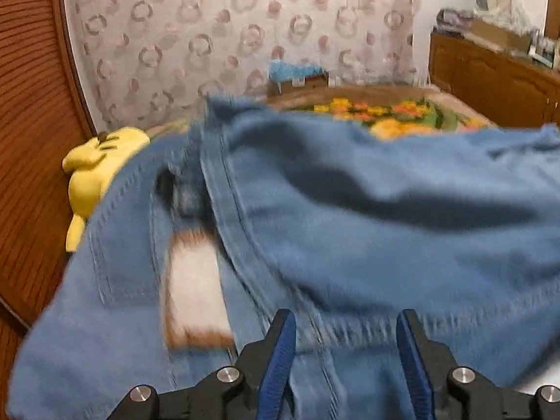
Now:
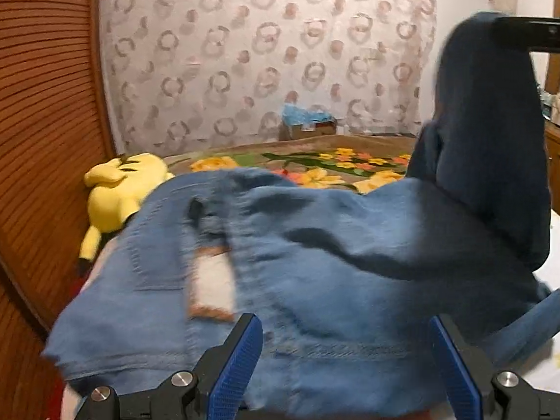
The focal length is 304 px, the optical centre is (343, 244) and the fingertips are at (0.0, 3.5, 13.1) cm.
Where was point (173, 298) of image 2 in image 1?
[149, 314]
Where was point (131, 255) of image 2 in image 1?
[97, 257]
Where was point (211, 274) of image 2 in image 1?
[190, 274]
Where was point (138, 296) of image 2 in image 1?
[108, 316]
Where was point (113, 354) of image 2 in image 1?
[84, 408]
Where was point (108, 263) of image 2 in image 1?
[71, 271]
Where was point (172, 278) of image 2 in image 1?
[145, 286]
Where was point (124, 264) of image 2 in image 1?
[89, 272]
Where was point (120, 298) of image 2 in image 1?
[86, 321]
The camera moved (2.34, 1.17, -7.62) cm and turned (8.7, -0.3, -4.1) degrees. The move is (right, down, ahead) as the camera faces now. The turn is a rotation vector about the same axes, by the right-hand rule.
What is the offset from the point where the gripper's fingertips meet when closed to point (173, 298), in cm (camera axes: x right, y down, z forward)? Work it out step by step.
Same point in image 1: (149, 314)
Lens distortion: large, but it mostly cancels out here
With the camera's turn undone = (149, 314) rotated by (-8.7, 0.3, 4.1) degrees = (136, 349)
Disparity in y = 349 - 298 = 51 px
Pixels from centre = 349 - 244 = 105 px
Depth = (focal length × move down - pixels from centre × move ahead) / disparity = (304 × 1.17 - 105 × (-7.62)) / 51 = (355.68 - (-800.1)) / 51 = 1155.78 / 51 = 22.7 cm
Right of the camera ≈ -14.5 cm
Down from the camera ≈ 4.6 cm
From the fingertips = (right, down, depth) - fingertips = (-14.5, 4.6, 22.7) - (0.0, 3.5, 13.1) = (-14.5, 1.1, 9.6) cm
Between the fingers? no
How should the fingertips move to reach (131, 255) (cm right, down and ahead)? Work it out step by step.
Same point in image 1: (97, 257)
Lens distortion: too large to triangulate
Depth by eye ≈ 24.9 cm
Right of the camera ≈ -21.2 cm
Down from the camera ≈ 1.1 cm
From the fingertips = (right, down, depth) - fingertips = (-21.2, 1.1, 24.9) - (0.0, 3.5, 13.1) = (-21.2, -2.4, 11.8) cm
Between the fingers? no
